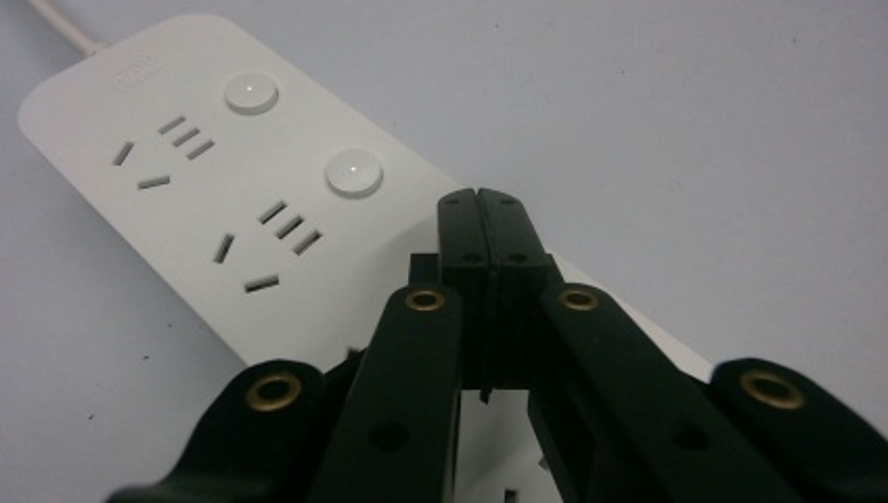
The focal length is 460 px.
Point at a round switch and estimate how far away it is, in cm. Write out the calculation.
Position in the image: (352, 166)
Edges: (325, 173), (382, 173)
Size in pixels = 382 - 325 = 57 px
Actual size: about 1.4 cm
Distance = focal length * actual size / size in pixels = 460 * 1.4 / 57 = 11.3 cm
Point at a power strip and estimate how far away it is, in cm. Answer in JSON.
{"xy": [269, 200], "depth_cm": 11.3}
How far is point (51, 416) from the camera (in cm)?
11.5
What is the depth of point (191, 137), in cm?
12.2
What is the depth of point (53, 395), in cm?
11.7
